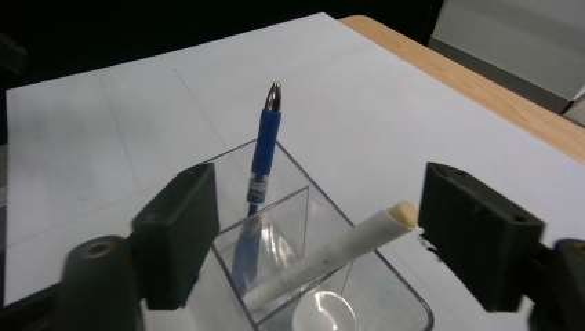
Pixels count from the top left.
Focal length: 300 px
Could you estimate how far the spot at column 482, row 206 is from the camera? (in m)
0.071 m
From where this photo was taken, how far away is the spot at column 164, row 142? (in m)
0.325 m
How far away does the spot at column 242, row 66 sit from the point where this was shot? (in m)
0.426 m
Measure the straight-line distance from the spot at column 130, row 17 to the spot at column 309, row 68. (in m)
0.484 m
